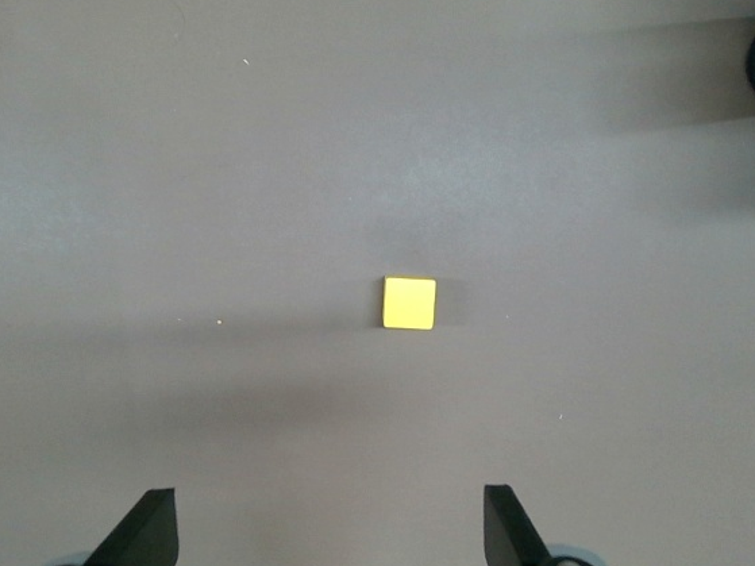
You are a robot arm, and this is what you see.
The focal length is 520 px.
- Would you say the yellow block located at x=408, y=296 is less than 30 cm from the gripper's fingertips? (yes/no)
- No.
